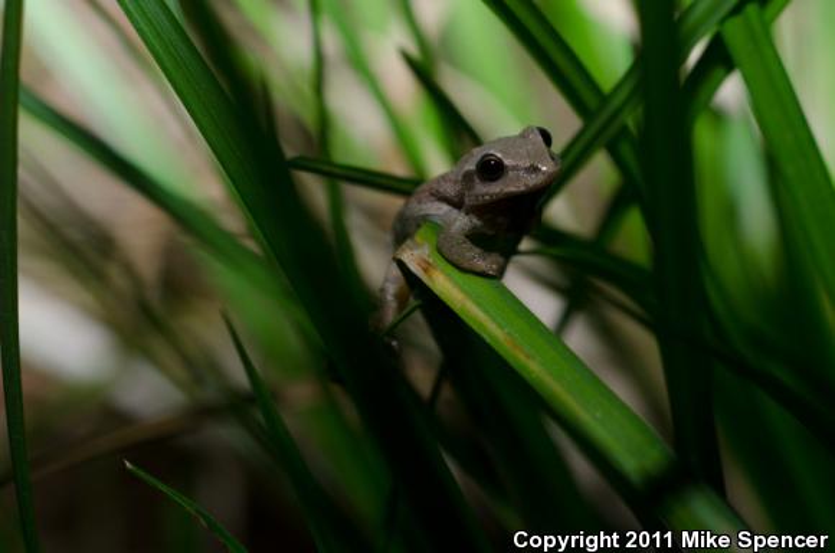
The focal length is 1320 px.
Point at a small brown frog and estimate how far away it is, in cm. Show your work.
Position in the image: (477, 209)
Endpoints: (376, 320), (550, 138)
Size in the image = sqrt((550 - 376)**2 + (320 - 138)**2) = 252 px
Physical size ~ 2.7 cm
Distance from the camera = focal length * physical size / size in the image = 1320 * 2.7 / 252 = 14.1 cm
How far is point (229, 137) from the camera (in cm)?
10.1
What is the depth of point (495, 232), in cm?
14.5
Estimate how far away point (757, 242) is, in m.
0.166
